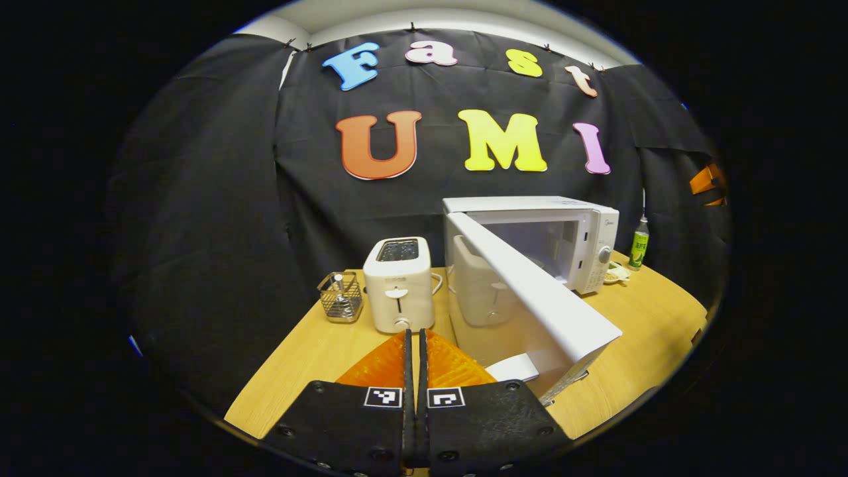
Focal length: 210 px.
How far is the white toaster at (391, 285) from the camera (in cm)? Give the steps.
Real size ≈ 11.3 cm
Edges: (367, 287), (431, 283)
Size in pixels = √((431 - 367)² + (287 - 283)²) = 64 px
Depth = focal length · real size / size in pixels = 210 · 11.3 / 64 = 37.1 cm
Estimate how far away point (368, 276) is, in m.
0.35
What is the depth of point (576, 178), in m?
0.71
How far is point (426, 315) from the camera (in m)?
0.38
